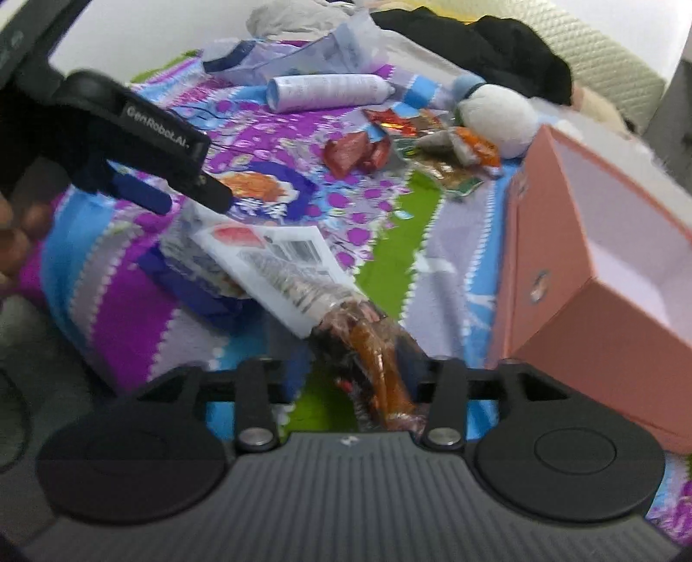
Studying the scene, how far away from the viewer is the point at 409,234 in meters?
0.30

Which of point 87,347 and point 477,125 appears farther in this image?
point 477,125

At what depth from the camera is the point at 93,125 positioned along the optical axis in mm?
91

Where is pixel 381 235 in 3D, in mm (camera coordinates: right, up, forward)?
(27, 30, 288)

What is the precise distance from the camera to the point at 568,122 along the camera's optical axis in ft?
1.34

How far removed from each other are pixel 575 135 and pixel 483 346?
16.30 inches

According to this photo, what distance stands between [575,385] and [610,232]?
1.056ft

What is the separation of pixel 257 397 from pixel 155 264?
198mm

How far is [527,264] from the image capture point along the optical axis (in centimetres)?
23.0

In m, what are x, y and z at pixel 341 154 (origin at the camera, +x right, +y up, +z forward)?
(-0.012, 0.131, 0.353)

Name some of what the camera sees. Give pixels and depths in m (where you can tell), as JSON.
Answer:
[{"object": "blue bag", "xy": [259, 185], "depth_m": 0.273}, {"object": "white barcode snack bag", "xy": [281, 259]}, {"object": "pink open box", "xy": [562, 259], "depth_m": 0.169}]

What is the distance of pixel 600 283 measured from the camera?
12.5 centimetres

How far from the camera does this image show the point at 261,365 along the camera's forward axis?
90 mm

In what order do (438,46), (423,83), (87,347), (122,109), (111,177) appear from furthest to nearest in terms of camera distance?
1. (438,46)
2. (423,83)
3. (87,347)
4. (111,177)
5. (122,109)

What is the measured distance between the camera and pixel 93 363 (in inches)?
8.30

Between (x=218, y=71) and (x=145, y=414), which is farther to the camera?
(x=218, y=71)

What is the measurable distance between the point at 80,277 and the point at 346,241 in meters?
0.24

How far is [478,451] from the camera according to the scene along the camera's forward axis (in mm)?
50
